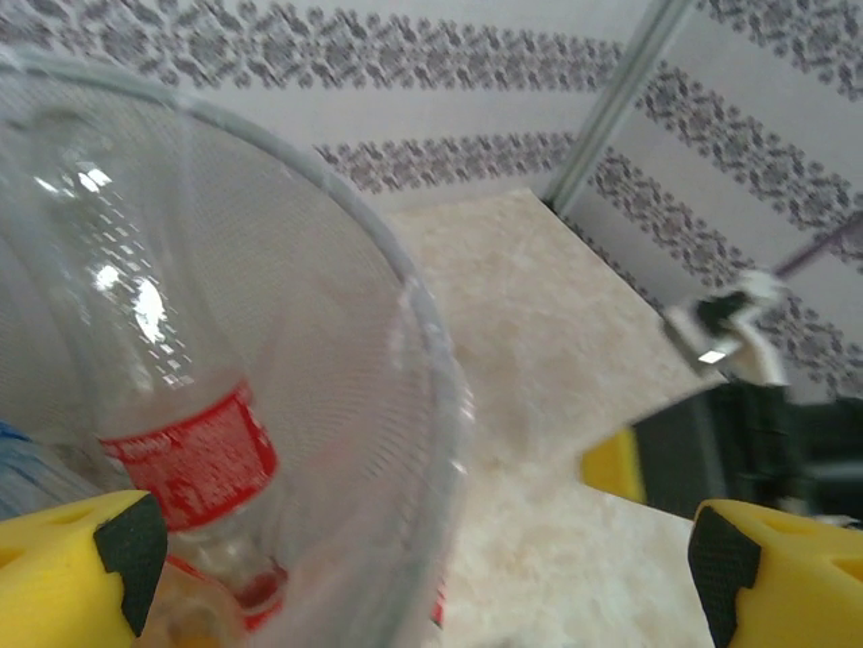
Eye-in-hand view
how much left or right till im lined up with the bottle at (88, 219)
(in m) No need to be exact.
Estimate: 0.14 m left.
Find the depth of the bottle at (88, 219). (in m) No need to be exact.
Its depth is about 0.22 m.
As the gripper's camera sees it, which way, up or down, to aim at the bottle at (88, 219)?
Up, in the image.
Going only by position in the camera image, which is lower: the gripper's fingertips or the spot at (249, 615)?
In the camera image, the spot at (249, 615) appears lower than the gripper's fingertips.
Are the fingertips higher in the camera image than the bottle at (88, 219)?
No.
